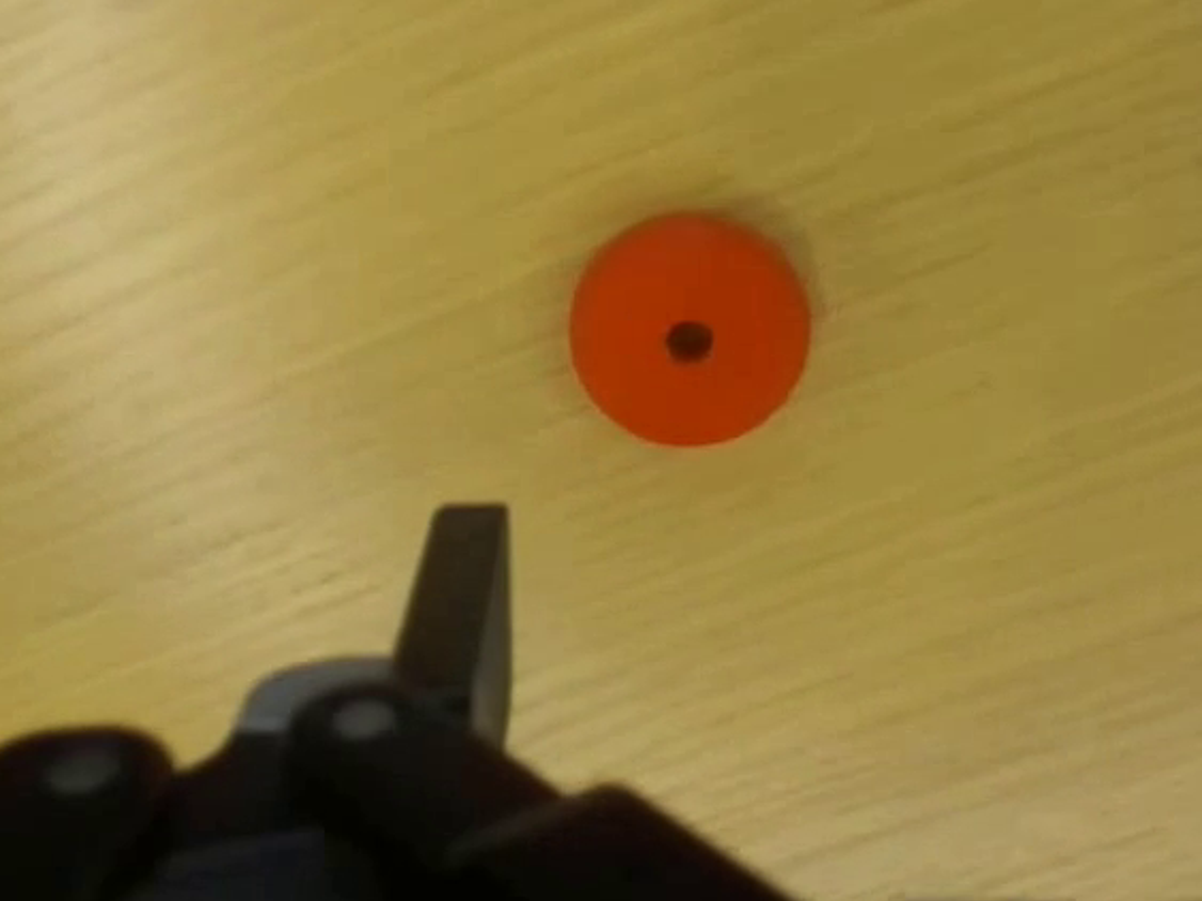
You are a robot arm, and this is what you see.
### Any idea how wide the orange disc at (692, 319) is, in centimetres? Answer in JSON.
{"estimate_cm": 3.6}

### How far from the camera would you say the orange disc at (692, 319) is, in centimetres? Answer in JSON.
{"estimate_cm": 23.9}

